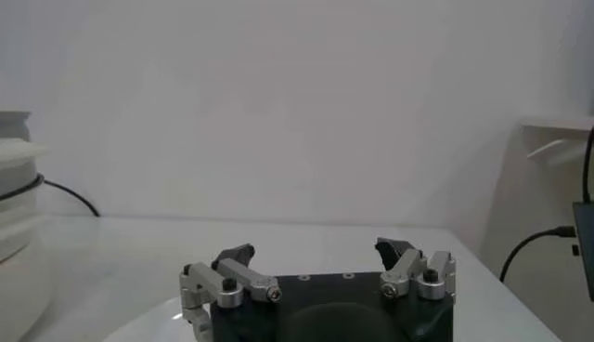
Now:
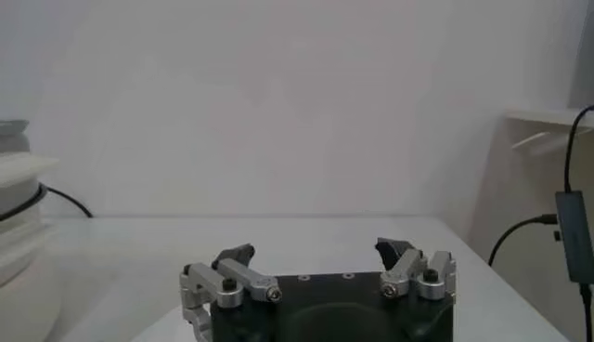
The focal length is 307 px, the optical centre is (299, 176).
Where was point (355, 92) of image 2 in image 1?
[362, 97]
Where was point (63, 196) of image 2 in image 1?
[72, 194]
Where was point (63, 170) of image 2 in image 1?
[73, 168]
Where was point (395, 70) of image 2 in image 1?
[404, 75]
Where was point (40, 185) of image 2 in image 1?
[39, 175]
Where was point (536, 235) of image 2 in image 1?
[552, 249]
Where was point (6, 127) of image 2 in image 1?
[6, 113]
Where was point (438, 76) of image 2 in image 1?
[448, 82]
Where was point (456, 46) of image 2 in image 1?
[467, 52]
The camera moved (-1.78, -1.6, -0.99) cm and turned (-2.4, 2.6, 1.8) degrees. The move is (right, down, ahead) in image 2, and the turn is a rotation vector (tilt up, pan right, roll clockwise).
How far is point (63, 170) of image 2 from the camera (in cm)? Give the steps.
Match in image 1: (73, 168)
Lens distortion: small
Corrected for the turn = (73, 168) rotated by (2.4, -2.6, -1.8) degrees = (50, 162)
Parallax in x = 50 − 63 = -13 px
Pixels from centre = 50 − 299 = -249 px
Depth = (focal length × move right − pixels from centre × move ahead) / parallax = (307 × (-1.78) − (-249) × (-0.99)) / (-13) = (-546.46 − 246.51) / (-13) = -792.97 / (-13) = 61.0 cm
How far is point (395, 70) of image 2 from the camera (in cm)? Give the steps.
Match in image 1: (404, 75)
Lens distortion: small
Corrected for the turn = (404, 75) rotated by (2.4, -2.6, -1.8) degrees = (387, 59)
Parallax in y = 59 − 70 = -11 px
Pixels from centre = 59 − 176 = -117 px
Depth = (focal length × move down − pixels from centre × move ahead) / parallax = (307 × (-1.6) − (-117) × (-0.99)) / (-11) = (-491.2 − 115.83) / (-11) = -607.03 / (-11) = 55.2 cm
